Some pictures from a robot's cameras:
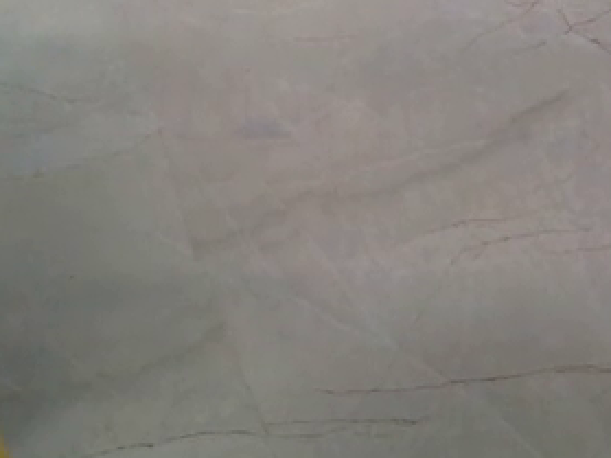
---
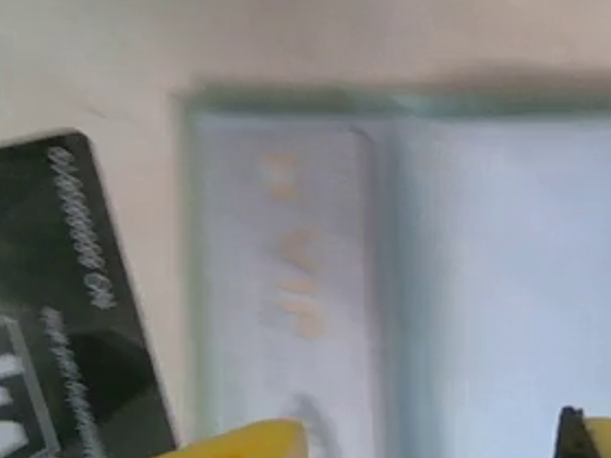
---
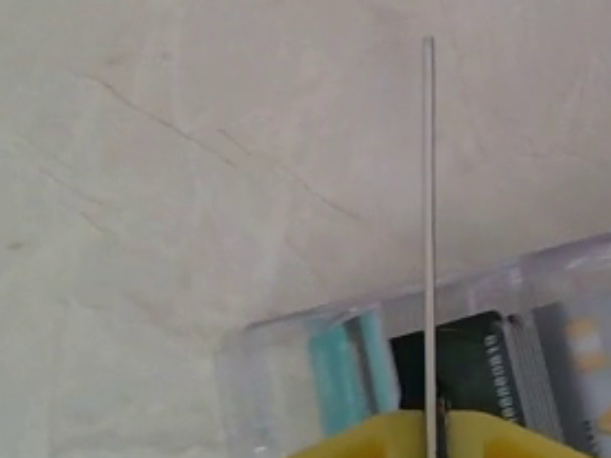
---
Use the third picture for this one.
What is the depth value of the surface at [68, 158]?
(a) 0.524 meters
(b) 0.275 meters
b

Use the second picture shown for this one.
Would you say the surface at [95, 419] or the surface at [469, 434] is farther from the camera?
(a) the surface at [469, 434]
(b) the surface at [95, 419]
a

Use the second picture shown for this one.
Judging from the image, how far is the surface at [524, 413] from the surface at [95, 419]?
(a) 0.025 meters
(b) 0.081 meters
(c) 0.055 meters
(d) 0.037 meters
b

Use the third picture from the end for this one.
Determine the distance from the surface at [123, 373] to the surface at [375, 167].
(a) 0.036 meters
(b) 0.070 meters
b

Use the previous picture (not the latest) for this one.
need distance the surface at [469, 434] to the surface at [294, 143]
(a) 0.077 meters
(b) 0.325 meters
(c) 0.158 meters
a

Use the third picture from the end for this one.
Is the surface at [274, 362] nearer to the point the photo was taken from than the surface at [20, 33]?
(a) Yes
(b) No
a

